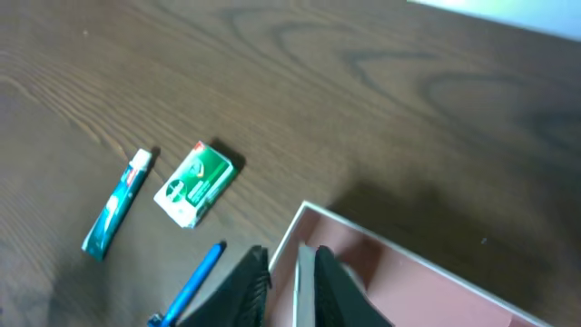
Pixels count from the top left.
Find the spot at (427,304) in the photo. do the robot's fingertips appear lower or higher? higher
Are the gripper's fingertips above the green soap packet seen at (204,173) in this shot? no
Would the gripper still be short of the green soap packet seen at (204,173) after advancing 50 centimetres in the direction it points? no
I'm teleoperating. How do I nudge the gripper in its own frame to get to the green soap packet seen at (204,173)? 9.5 centimetres to the left / 7.9 centimetres down / 22.4 centimetres forward
